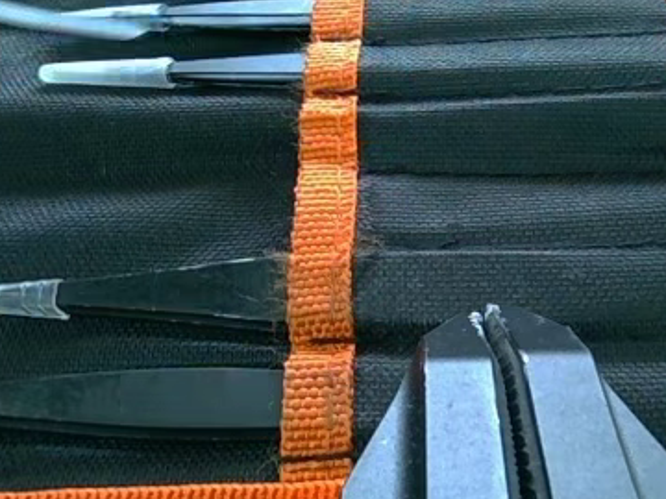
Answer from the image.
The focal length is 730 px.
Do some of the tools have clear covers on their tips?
Yes, some do.
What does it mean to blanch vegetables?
Boil them briefly, then cool them quickly
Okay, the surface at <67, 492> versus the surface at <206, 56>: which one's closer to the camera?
The surface at <67, 492>.
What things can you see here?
Several tweezers held by an orange strap on black fabric, and a gripper's jaws in front.
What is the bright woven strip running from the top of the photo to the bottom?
An orange webbing strap
